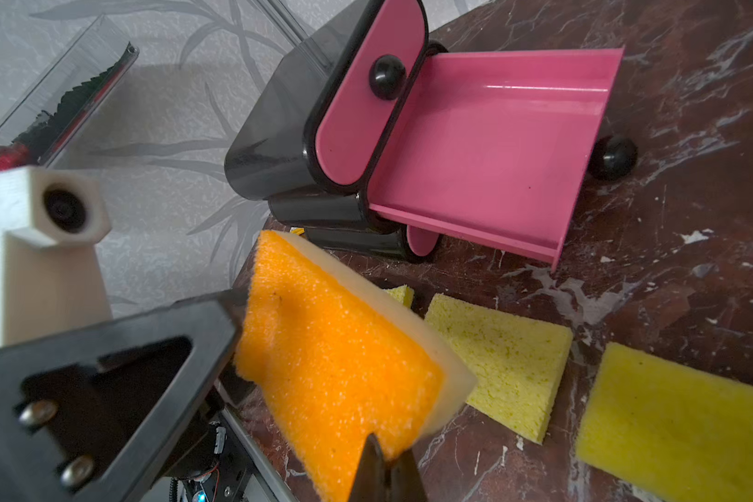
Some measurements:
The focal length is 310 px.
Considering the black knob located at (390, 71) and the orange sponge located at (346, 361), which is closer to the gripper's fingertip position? the orange sponge
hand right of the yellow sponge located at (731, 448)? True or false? false
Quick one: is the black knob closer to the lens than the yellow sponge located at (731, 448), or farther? farther
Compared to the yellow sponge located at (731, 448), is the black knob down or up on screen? up
